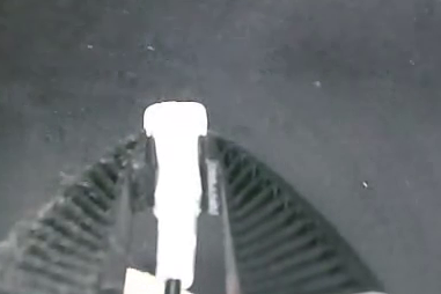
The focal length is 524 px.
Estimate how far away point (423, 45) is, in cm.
18.3
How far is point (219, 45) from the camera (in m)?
0.18
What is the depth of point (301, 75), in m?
0.19
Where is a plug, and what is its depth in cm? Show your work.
Pixel: (175, 198)
Opposite edges: (176, 102), (176, 279)
Apparent size = 279 - 102 = 177 px
Physical size ≈ 4.0 cm
Depth = focal length * physical size / apparent size = 524 * 4.0 / 177 = 11.8 cm
